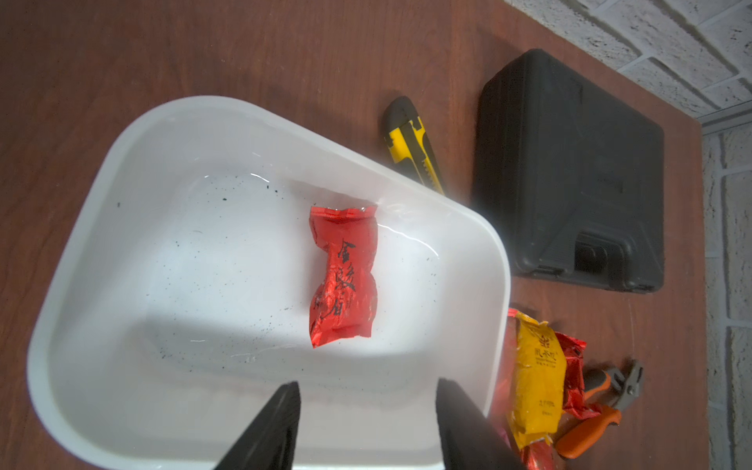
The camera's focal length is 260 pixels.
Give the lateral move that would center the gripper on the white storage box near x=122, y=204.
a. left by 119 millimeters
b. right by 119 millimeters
a
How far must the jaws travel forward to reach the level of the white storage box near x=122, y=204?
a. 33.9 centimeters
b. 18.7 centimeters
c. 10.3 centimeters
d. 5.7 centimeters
d
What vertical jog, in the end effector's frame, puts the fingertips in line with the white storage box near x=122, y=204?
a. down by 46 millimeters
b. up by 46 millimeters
b
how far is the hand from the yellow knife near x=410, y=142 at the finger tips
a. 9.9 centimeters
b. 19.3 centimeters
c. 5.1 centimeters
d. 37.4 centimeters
b
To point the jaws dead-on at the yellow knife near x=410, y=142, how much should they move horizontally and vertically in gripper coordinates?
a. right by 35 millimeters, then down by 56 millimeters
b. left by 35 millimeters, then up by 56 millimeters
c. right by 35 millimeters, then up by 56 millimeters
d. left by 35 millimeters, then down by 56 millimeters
c
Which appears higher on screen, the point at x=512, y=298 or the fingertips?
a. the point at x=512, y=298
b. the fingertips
a
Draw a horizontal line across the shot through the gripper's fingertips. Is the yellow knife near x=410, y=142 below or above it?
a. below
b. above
b
